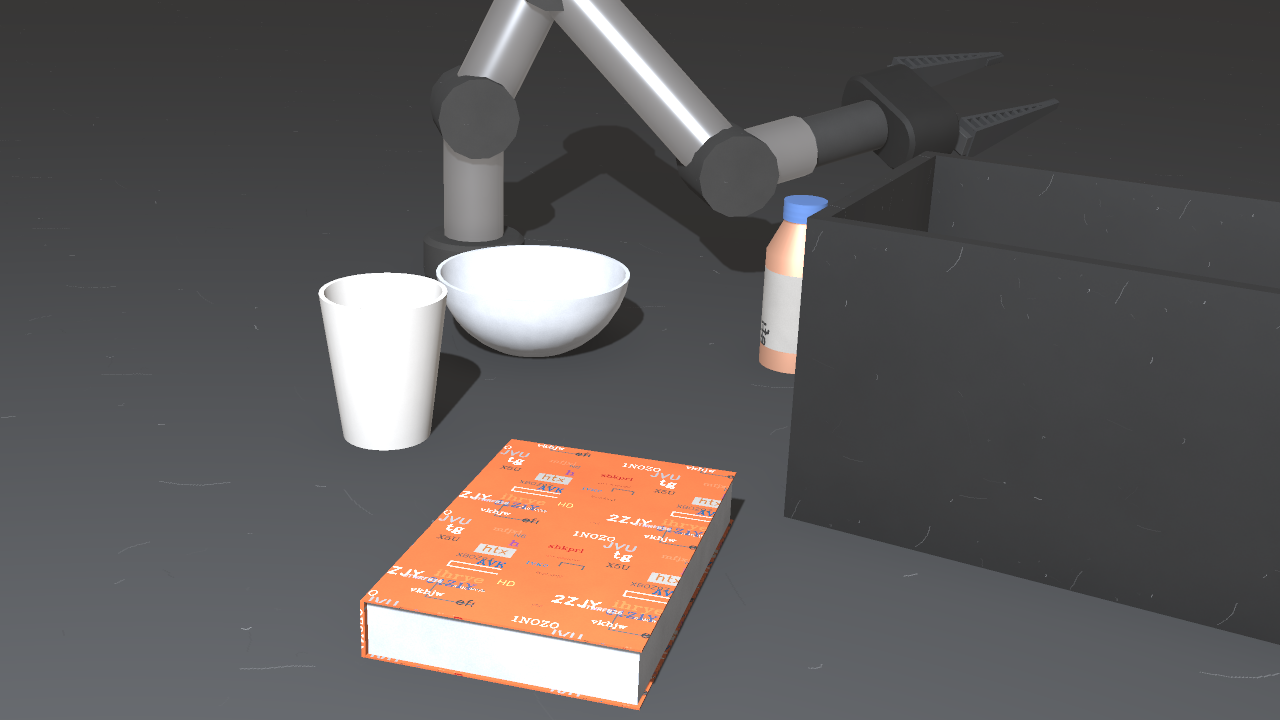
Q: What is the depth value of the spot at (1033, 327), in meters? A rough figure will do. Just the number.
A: 0.70
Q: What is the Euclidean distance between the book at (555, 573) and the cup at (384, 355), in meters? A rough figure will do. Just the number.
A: 0.22
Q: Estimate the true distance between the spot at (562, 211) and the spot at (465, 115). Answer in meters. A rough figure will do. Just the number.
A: 0.30
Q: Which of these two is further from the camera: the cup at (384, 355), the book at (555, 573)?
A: cup
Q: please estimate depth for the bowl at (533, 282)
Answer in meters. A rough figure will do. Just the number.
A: 1.09
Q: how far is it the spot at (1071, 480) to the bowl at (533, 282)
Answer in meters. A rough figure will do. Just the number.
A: 0.49
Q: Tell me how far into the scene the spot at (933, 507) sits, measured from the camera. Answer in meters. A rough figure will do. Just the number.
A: 0.76
